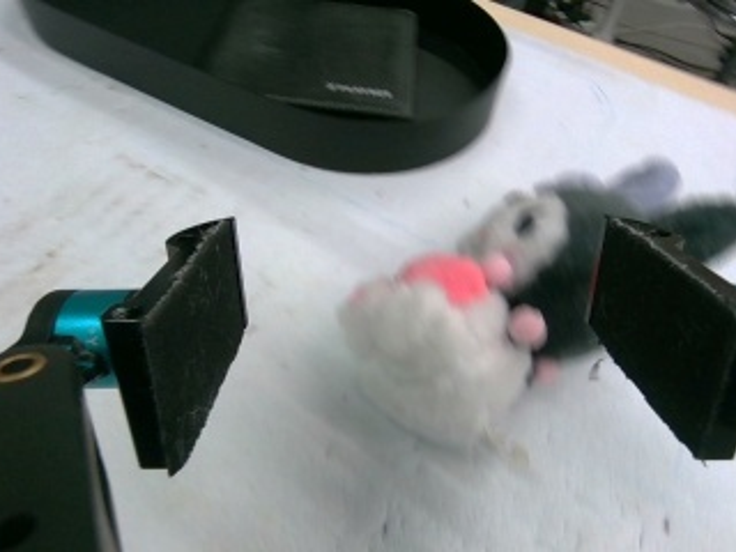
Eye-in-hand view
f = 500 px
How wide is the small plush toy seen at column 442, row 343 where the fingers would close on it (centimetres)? 5
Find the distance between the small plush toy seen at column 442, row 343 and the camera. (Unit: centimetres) 13
